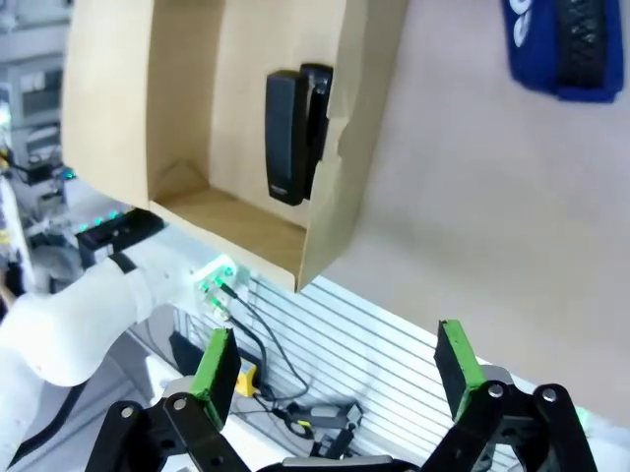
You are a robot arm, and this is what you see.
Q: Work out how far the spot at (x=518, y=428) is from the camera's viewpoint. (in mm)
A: 81
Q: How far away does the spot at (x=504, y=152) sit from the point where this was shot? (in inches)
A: 9
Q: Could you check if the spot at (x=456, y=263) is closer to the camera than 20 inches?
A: yes
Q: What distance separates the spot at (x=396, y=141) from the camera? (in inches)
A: 10
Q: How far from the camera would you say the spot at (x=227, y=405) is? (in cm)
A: 11
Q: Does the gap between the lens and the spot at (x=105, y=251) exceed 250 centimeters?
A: no
